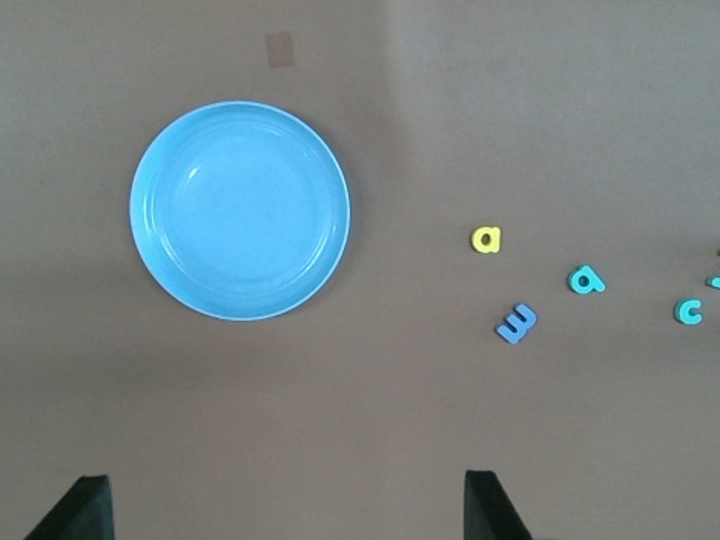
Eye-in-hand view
- If the gripper were to line up with the blue plate located at (240,207), would it shift left or right? Tell me briefly.
- Should be left.
- From the wrist camera's point of view, how high or low is the blue plate located at (240,207) relative to the gripper's aim? Answer in a sentence.
- Shift 3 in up to line up.
- Advance the TCP 20 in along its approach direction: would it remain short of the blue plate located at (240,207)?
- no
